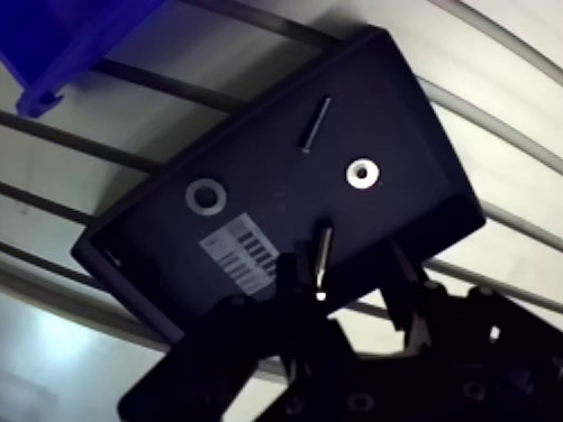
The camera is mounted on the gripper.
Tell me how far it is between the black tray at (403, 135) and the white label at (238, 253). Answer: approximately 11.9 centimeters
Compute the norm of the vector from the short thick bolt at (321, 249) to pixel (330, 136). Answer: approximately 6.6 centimeters
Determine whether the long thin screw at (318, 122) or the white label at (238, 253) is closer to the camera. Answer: the long thin screw
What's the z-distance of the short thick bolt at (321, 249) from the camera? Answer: approximately 24.9 centimeters
